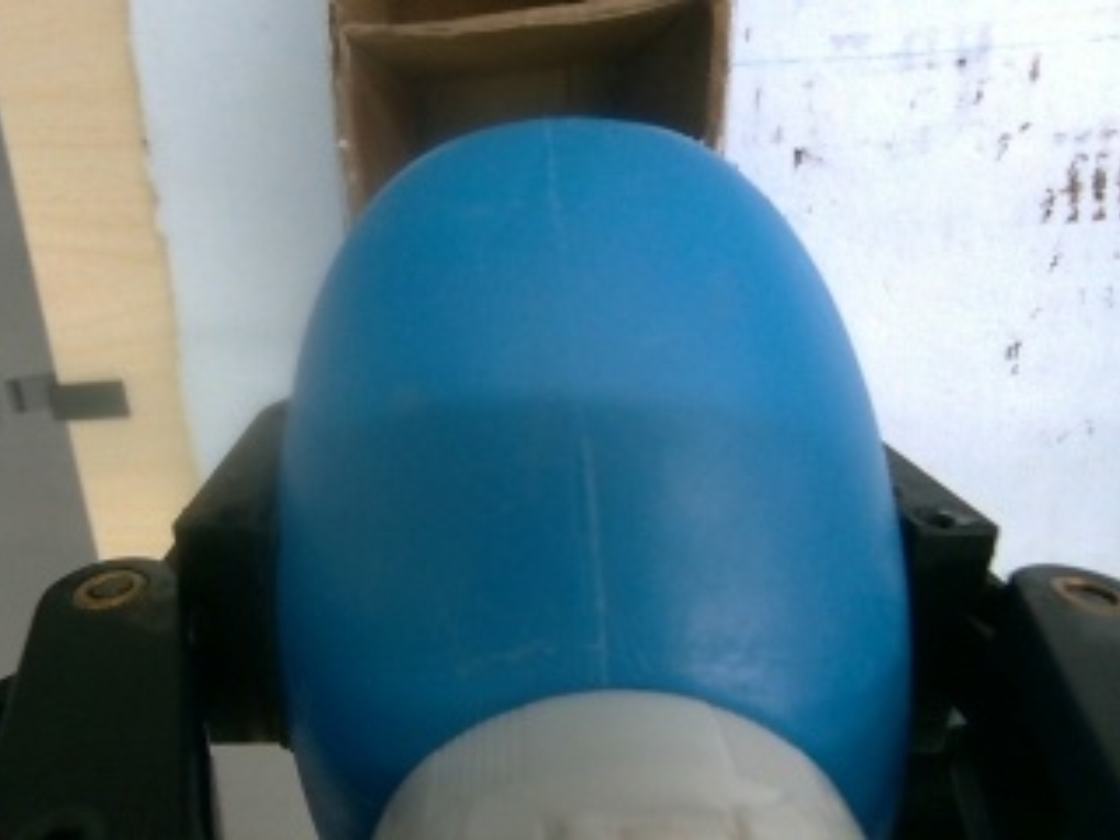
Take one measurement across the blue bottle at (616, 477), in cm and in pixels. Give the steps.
Actual span ≈ 6.0 cm
Endpoints: (280, 480), (882, 476)
Apparent span = √((882 - 280)² + (480 - 476)²) = 602 px
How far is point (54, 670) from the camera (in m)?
0.062
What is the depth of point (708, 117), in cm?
19.4
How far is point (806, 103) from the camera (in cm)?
33.9
